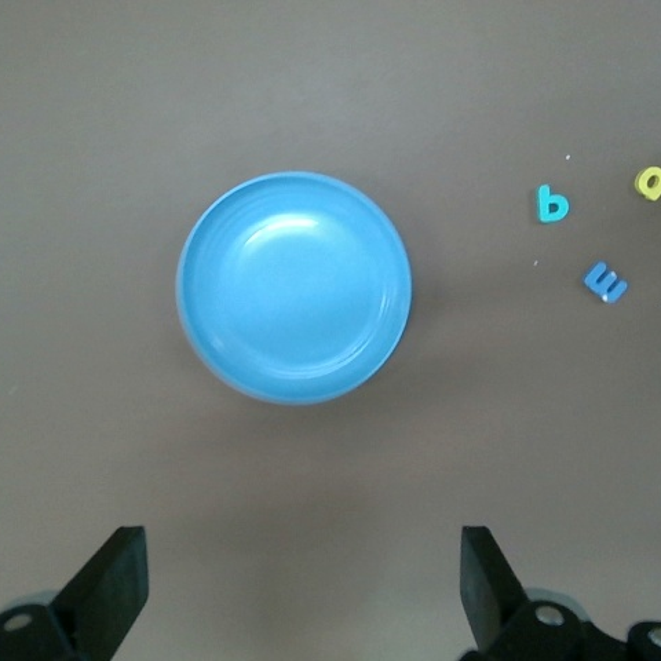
> Compute the distance between the fingertips and the blue plate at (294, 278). (in cm) Format: JSON
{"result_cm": 32.5}
